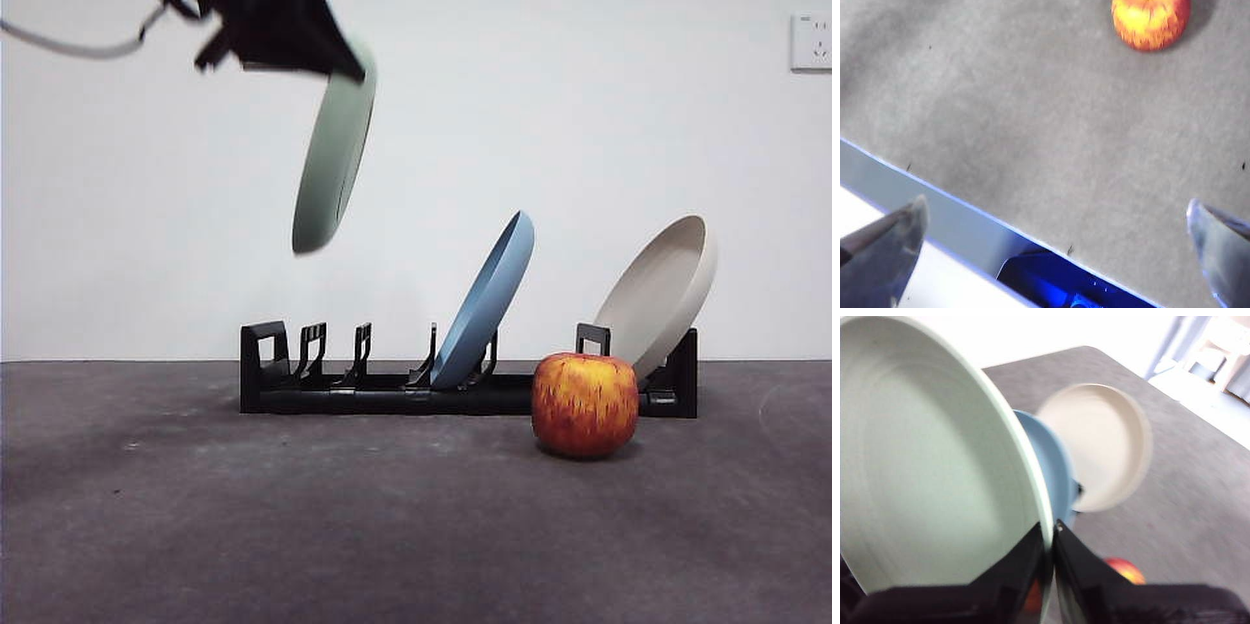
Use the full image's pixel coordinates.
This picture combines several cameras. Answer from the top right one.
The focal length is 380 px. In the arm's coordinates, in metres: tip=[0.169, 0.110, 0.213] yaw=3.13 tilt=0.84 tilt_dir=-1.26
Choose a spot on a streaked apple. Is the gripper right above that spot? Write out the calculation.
Streaked apple: pixel (1151, 4)
Going straight down, the gripper lands at: (1142, 265)
Offset right in the picture ~ 0.033 m
Offset up in the picture ~ 0.200 m
Picture right, in the arm's axes = (cos(yaw), sin(yaw)) = (cos(3.13), sin(3.13)) = (-1.000, 0.012)
Picture up, in the arm's axes = (-sin(yaw), cos(yaw)) = (-0.012, -1.000)
Move = offset right * picture right + offset up * picture up = 0.033 * (-1.000, 0.012) + 0.200 * (-0.012, -1.000) = (-0.035, -0.200) m
Goal = tip + move = (0.169, 0.110) + (-0.035, -0.200) = (0.134, -0.090) m
Distance to move = sqrt((-0.035)**2 + (-0.200)**2) = 0.203 m
Lined up (within 0.02 m)? 0.203 >= 0.02, so no
